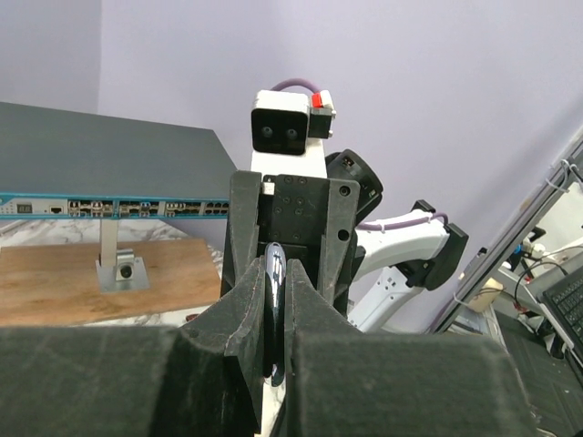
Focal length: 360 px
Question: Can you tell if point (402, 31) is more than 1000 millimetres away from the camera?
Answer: Nope.

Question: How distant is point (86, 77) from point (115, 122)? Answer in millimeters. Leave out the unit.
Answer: 252

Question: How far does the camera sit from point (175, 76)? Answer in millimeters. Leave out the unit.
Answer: 833

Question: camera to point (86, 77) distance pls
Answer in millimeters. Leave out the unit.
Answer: 850

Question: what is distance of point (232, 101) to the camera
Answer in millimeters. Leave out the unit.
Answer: 821

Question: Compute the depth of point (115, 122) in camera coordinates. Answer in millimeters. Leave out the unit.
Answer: 706

